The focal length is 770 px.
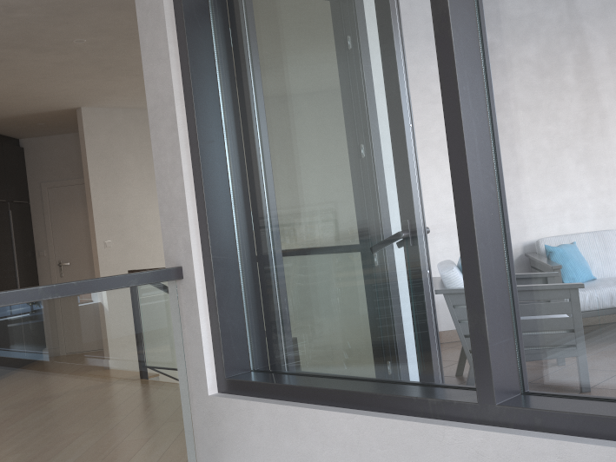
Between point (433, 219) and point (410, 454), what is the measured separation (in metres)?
0.69

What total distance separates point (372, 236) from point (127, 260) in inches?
241

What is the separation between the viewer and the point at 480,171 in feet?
6.83

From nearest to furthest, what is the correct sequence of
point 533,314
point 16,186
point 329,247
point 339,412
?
point 533,314 < point 339,412 < point 329,247 < point 16,186

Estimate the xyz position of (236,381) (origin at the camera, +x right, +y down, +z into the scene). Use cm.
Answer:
(-26, 56, 291)

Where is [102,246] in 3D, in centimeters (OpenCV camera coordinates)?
(-211, 15, 806)

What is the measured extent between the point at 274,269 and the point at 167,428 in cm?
73

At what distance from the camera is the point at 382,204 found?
2.46 meters

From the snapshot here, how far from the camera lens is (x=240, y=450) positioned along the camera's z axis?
2856 mm

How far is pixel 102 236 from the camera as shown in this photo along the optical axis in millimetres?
8082

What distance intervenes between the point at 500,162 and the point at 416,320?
0.58m

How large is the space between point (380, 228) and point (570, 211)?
67cm

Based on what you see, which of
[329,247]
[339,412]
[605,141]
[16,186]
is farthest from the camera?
[16,186]

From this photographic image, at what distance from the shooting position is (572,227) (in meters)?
1.97

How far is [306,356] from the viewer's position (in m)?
2.80

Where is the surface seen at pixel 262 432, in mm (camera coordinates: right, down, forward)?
(-158, 709, 2746)

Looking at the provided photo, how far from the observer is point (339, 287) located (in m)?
2.64

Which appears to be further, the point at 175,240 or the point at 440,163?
the point at 175,240

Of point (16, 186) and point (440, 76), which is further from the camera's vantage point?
point (16, 186)

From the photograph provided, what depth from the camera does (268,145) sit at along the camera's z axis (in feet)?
9.36

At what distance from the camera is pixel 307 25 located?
2.64m

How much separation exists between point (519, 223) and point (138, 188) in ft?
22.2

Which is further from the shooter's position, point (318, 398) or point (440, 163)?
point (318, 398)
